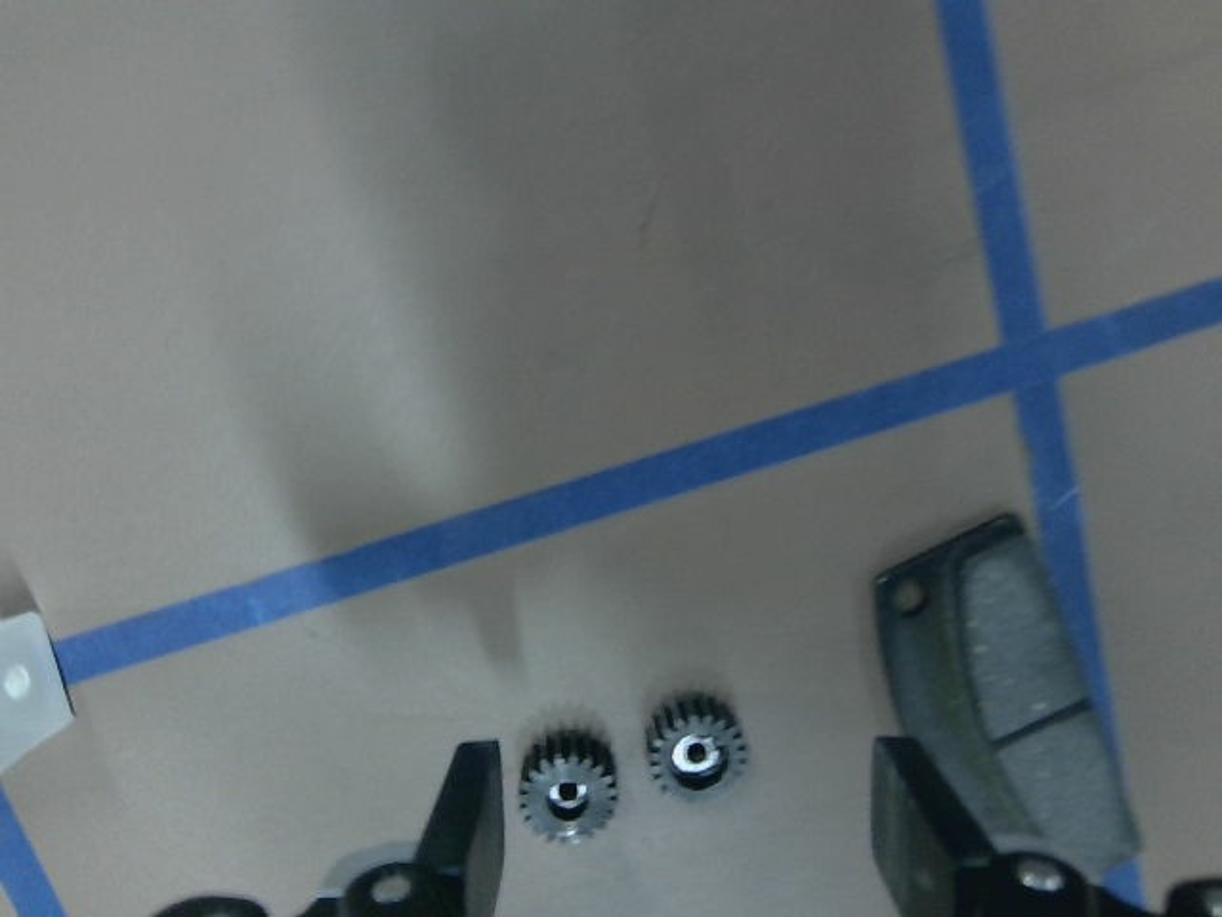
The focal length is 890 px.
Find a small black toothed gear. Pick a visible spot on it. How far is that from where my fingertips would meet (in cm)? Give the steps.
Where the fingertips would meet: at (684, 779), depth ≈ 16.0 cm
Small black toothed gear: at (694, 736), depth ≈ 19.7 cm
Forward = object depth - fingertip depth = 19.7 - 16.0 = 3.7 cm
Right of the fingertips ≈ 0.5 cm
Down from the fingertips ≈ 0.4 cm
Total distance = √(forward² + right² + down²) = √(3.7² + 0.5² + 0.4²) = 3.8 cm
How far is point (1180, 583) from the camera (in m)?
0.20
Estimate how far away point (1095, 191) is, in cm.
18.3
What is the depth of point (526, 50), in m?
0.17
